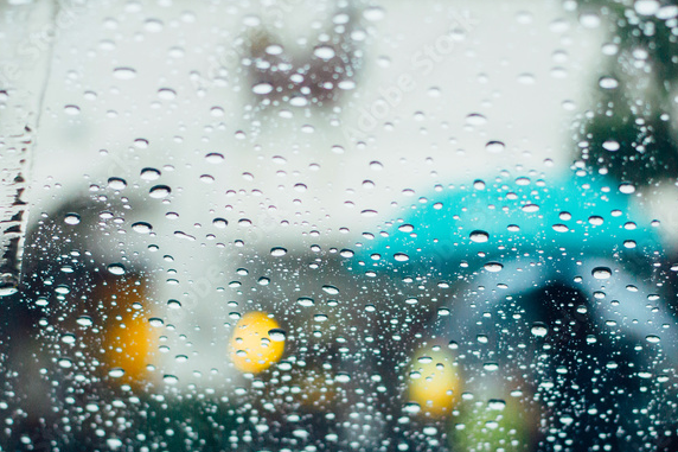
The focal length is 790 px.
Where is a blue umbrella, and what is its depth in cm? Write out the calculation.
Position in the image: (511, 226)
Endpoints: (357, 247), (637, 214)
Apparent size = sqrt((637 - 357)**2 + (247 - 214)**2) = 282 px
Actual size ~ 93.0 cm
Distance from the camera = focal length * actual size / apparent size = 790 * 93.0 / 282 = 260.5 cm
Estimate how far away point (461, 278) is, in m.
2.693
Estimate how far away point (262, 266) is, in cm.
268.7
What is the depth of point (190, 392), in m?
2.791
